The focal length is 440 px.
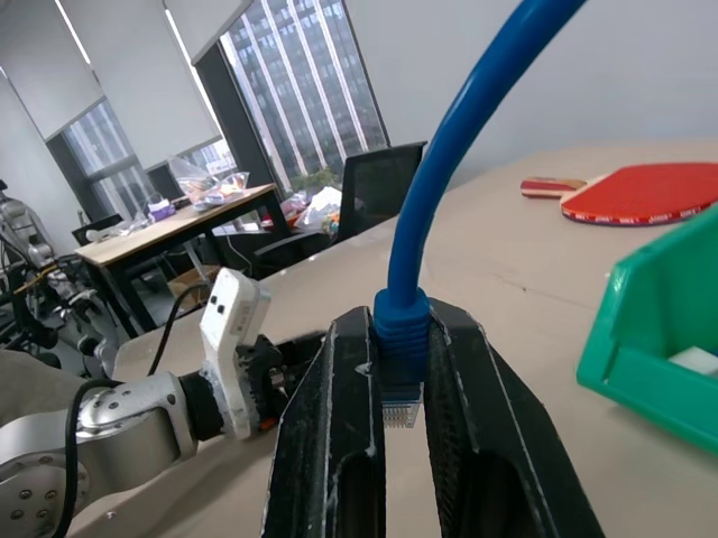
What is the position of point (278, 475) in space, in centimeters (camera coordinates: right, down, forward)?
(-1.0, 2.7, 5.8)

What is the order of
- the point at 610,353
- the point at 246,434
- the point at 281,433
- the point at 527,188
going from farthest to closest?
the point at 527,188 > the point at 246,434 > the point at 610,353 > the point at 281,433

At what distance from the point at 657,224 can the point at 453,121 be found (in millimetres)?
438

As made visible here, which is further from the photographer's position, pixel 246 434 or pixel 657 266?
pixel 246 434

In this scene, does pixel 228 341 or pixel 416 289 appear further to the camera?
pixel 228 341

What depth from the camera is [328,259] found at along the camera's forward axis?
67.0 cm

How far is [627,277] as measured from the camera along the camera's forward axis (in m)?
0.210

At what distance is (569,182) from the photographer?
583 millimetres

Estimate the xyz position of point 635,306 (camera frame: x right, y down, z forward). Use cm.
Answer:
(13.6, 1.8, 21.2)

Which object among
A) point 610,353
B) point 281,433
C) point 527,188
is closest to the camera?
point 281,433

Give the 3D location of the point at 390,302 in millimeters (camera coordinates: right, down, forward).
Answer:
(7, 6, 85)

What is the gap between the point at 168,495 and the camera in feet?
0.944

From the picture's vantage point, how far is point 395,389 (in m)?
0.092

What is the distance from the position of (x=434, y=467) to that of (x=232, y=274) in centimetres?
23.1

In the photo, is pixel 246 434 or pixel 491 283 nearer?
pixel 246 434

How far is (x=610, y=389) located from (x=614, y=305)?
4.0 centimetres

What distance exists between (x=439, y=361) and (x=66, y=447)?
26.0cm

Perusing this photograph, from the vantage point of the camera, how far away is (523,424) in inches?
2.44

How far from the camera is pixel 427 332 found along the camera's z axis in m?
0.085

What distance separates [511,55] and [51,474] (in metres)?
0.299

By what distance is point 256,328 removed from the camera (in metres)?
0.290

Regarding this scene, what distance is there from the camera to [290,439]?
0.202 feet

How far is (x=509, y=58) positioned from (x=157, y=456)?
30.1 cm
